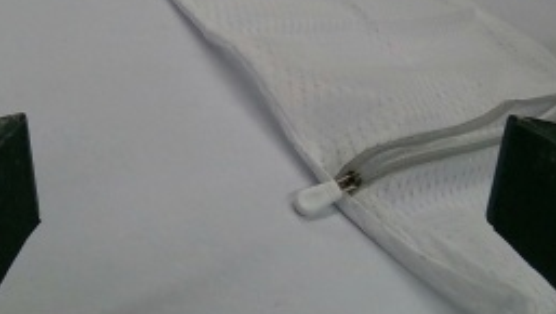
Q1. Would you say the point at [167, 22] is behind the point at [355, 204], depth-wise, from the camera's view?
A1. yes

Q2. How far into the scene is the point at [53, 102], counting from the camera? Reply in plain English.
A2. Approximately 18.9cm.

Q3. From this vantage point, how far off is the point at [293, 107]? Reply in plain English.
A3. Close to 24.8cm.

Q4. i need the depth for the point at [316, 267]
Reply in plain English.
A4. 19.1cm from the camera.

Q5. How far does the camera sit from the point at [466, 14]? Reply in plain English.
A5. About 43.3cm.

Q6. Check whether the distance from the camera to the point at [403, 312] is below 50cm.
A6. yes

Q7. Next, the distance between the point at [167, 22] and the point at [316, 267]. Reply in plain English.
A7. Somewhere around 15.8cm.

